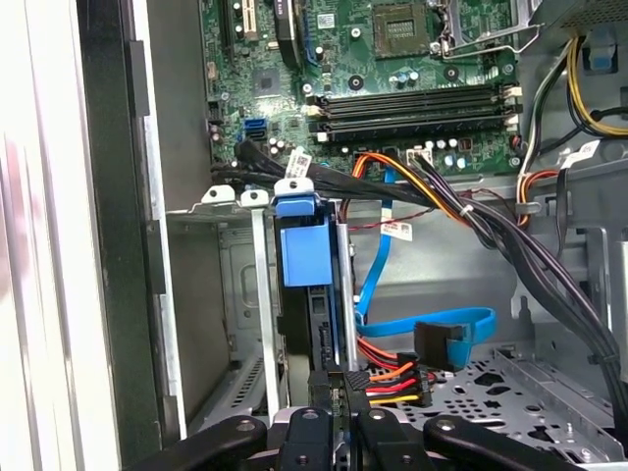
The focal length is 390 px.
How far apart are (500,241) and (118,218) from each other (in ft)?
0.709

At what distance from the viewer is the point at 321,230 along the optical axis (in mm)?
173

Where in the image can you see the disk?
(305, 251)

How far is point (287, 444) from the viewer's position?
0.094 metres

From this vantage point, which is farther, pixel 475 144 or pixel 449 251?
pixel 449 251

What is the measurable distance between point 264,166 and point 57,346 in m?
0.263

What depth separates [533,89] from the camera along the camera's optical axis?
309mm

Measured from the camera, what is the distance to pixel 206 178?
28.7cm

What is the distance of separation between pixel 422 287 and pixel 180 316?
19.9 cm

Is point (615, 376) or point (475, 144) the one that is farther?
point (475, 144)

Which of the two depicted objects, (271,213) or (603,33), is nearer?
(271,213)

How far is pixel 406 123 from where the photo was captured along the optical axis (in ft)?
0.972

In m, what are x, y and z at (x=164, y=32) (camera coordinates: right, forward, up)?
(-0.083, 0.216, 0.116)

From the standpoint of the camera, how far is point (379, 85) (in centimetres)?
30.8

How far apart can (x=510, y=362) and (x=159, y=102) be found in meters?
0.293

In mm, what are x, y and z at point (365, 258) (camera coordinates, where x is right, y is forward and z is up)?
(46, 330, -16)

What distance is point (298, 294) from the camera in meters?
0.178

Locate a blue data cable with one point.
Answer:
(432, 324)

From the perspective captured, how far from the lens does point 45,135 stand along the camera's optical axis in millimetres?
344
